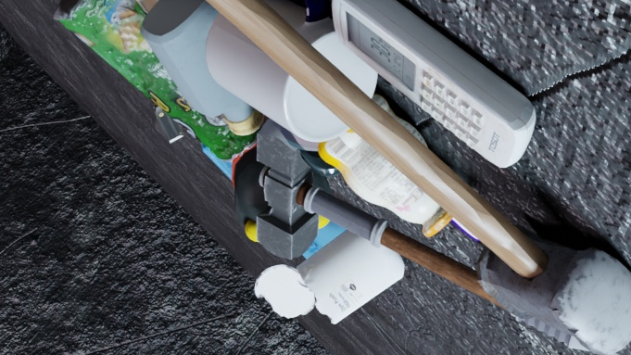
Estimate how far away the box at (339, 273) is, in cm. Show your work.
Edges: (272, 309), (396, 252)
Real size ≈ 15.2 cm
Size in the image = √((396 - 272)² + (309 - 252)²) = 136 px
Focal length ≈ 850 px
Distance from the camera = focal length · real size / size in the image = 850 · 15.2 / 136 = 95.0 cm
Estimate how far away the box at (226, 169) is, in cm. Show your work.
Edges: (201, 149), (336, 237)
Real size ≈ 20.2 cm
Size in the image = √((336 - 201)² + (237 - 149)²) = 161 px
Distance from the camera = focal length · real size / size in the image = 850 · 20.2 / 161 = 106.6 cm
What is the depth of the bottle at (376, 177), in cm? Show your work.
Edges: (328, 140), (437, 233)
Real size ≈ 10.2 cm
Size in the image = √((437 - 328)² + (233 - 140)²) = 143 px
Distance from the camera = focal length · real size / size in the image = 850 · 10.2 / 143 = 60.6 cm
